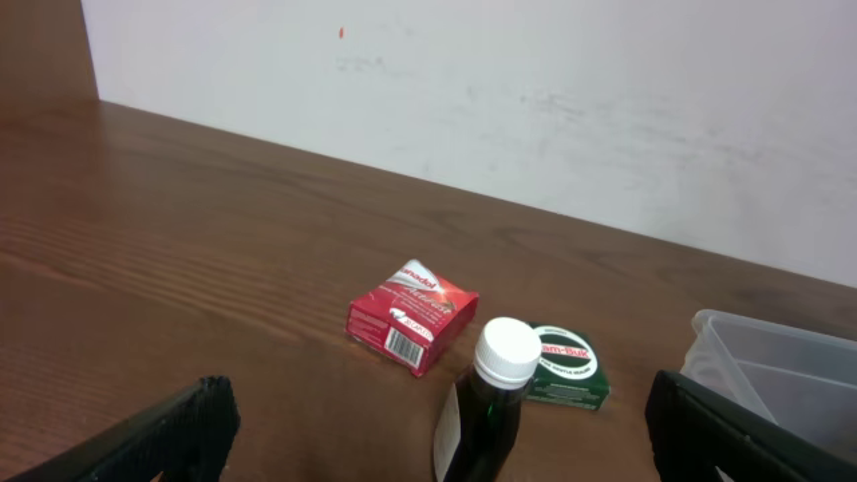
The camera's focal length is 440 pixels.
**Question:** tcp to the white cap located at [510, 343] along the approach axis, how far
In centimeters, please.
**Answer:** 9.2 cm

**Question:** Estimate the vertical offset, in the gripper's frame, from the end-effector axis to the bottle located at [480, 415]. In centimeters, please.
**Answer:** down 9.9 cm

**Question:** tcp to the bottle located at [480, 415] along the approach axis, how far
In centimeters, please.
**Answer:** 8.4 cm

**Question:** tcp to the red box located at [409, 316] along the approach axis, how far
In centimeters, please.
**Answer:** 19.1 cm

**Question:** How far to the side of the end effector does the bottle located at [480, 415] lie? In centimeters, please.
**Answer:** right 2.4 cm

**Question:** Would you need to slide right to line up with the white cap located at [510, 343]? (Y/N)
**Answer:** Y

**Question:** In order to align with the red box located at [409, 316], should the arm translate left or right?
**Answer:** left

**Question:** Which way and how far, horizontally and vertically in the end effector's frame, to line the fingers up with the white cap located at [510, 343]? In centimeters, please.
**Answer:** right 3.7 cm / down 6.0 cm

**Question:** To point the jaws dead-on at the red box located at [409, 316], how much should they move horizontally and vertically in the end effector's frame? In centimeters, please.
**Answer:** left 1.7 cm / down 11.7 cm

